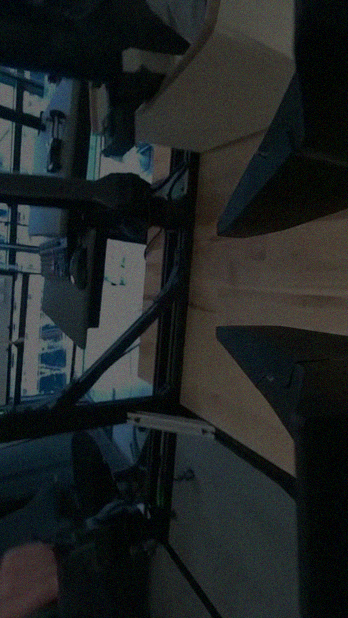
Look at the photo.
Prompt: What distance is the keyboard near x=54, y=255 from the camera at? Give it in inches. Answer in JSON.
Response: {"estimate_in": 44}

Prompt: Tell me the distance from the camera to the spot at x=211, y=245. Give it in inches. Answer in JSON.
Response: {"estimate_in": 22}

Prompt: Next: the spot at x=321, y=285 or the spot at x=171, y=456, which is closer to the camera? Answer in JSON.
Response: {"estimate": "spot at x=321, y=285"}

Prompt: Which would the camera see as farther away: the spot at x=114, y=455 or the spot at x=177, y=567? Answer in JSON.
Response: {"estimate": "spot at x=114, y=455"}

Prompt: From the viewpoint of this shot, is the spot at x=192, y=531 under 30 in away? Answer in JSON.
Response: {"estimate": false}

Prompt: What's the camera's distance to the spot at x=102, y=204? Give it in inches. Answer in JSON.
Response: {"estimate_in": 19}

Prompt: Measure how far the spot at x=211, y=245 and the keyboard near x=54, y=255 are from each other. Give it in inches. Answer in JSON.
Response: {"estimate_in": 29}

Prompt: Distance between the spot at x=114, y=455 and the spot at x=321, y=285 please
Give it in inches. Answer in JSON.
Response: {"estimate_in": 104}

